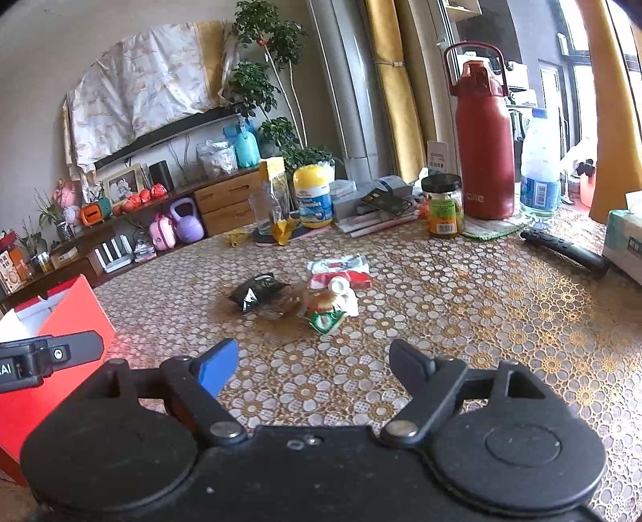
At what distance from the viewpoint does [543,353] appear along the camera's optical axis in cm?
19.2

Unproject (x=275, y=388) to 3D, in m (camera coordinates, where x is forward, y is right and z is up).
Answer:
(0.238, -0.034, -0.096)

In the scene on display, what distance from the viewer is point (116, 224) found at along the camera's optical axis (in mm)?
1546

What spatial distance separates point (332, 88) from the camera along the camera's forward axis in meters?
1.382

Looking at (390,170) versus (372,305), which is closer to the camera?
(372,305)

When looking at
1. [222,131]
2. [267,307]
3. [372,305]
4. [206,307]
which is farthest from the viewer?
[222,131]

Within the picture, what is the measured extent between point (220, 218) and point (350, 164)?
2.541 ft

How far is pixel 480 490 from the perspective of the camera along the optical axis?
0.116 feet

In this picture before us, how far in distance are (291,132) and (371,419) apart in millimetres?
1641

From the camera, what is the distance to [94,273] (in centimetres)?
149.2

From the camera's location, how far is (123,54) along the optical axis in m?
1.109

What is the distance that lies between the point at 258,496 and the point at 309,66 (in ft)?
5.988

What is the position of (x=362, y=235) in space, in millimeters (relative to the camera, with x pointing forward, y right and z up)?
(464, 74, 60)

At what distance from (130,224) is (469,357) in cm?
192.6

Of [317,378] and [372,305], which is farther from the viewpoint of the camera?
[372,305]

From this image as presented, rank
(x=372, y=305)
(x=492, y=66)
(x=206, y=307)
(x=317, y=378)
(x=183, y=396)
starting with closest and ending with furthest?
(x=183, y=396)
(x=317, y=378)
(x=372, y=305)
(x=206, y=307)
(x=492, y=66)

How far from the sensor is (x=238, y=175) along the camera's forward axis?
1466mm

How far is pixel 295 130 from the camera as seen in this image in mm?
1565

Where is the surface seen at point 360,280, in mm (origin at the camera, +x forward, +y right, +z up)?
(296, 44, -7)

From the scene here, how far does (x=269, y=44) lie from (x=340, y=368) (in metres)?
1.685

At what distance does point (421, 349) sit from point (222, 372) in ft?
0.610

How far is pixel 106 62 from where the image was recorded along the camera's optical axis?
1127mm

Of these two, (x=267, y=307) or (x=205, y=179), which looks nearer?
(x=267, y=307)
